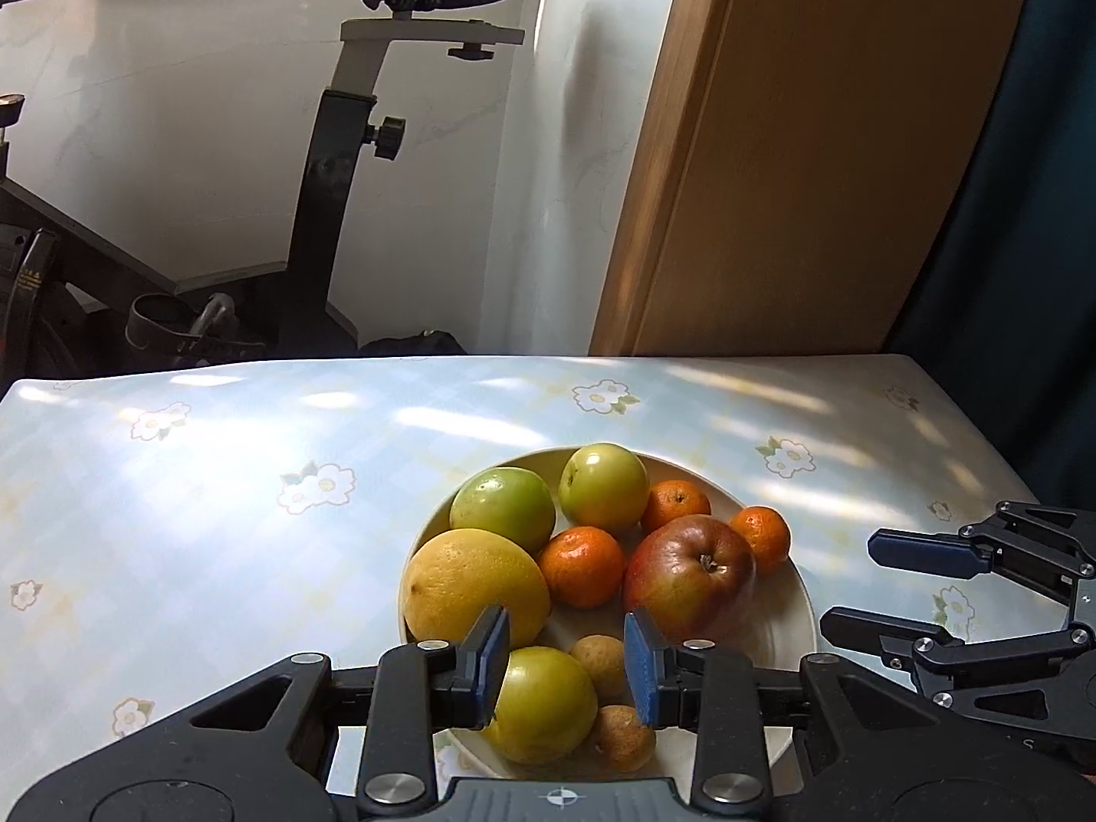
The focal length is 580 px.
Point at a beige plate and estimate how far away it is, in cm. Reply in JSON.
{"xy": [780, 634], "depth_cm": 26.9}
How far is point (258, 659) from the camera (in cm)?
22.7
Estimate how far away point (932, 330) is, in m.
0.53
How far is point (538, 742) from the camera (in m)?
0.19
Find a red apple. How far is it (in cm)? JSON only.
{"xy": [690, 572], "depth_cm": 22.7}
